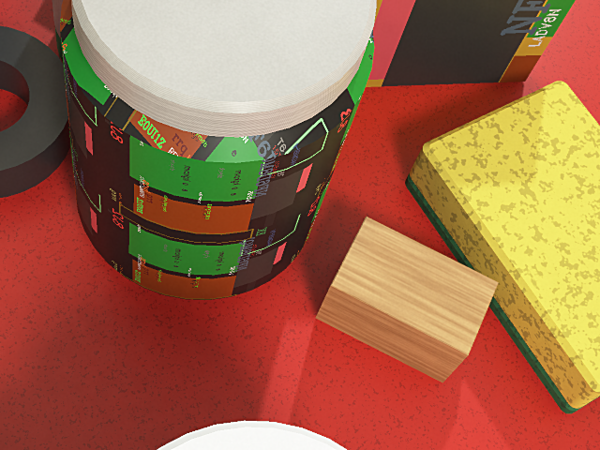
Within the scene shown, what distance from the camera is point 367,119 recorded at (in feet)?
1.282

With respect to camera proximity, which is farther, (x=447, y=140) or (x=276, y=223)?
(x=447, y=140)

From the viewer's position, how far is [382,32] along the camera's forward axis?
0.365 m

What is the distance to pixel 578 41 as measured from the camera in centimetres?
42.5

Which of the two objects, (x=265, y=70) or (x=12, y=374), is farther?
(x=12, y=374)

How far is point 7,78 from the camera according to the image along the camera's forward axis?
1.192 ft

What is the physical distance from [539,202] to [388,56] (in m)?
0.080

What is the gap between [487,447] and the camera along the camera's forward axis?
13.34 inches

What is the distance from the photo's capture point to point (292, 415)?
33.3cm

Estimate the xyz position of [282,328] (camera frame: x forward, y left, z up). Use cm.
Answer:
(34.6, 0.6, -3.6)

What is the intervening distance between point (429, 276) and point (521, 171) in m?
0.057

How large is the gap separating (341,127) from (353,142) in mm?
111

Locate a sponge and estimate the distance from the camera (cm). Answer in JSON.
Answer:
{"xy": [528, 227], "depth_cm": 34.7}

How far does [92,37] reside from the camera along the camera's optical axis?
0.245 metres

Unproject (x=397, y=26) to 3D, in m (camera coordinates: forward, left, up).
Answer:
(0.363, -0.035, 0.072)

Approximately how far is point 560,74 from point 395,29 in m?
0.090

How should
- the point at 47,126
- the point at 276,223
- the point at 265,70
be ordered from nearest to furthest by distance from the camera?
the point at 265,70 < the point at 276,223 < the point at 47,126

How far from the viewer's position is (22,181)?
348 millimetres
